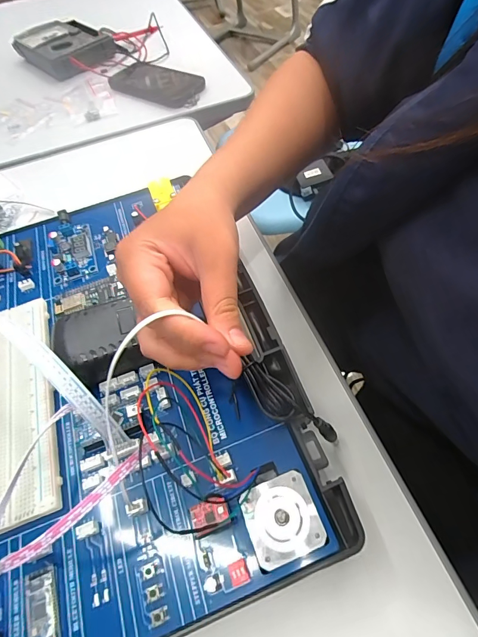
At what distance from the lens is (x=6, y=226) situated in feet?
1.39

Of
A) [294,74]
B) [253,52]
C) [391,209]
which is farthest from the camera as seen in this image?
[253,52]

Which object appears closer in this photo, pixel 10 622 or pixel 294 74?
pixel 10 622

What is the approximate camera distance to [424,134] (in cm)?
18.2

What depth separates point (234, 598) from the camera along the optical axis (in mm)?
214

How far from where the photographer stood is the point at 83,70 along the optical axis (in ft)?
1.95

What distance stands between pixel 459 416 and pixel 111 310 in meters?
0.26

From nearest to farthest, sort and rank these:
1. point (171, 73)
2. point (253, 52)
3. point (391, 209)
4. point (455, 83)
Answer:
point (455, 83) → point (391, 209) → point (171, 73) → point (253, 52)

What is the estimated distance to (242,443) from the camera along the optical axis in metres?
0.26

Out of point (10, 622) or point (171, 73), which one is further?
point (171, 73)

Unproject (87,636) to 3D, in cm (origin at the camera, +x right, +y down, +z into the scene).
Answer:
(-8.0, 16.7, 21.2)

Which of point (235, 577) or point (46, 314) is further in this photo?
point (46, 314)

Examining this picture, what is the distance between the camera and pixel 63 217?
0.36m

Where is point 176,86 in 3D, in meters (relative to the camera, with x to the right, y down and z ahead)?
(-0.096, -0.360, 0.544)

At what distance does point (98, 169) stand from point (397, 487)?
1.739 feet

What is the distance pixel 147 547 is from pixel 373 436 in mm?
171

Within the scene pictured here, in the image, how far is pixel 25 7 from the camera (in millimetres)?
791

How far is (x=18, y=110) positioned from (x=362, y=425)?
0.66 meters

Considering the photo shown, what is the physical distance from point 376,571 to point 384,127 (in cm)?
27.3

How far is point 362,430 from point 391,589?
0.09m

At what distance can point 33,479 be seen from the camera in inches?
9.56

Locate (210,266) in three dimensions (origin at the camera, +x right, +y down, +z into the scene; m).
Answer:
(-0.016, -0.030, 0.210)

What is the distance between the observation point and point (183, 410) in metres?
0.27
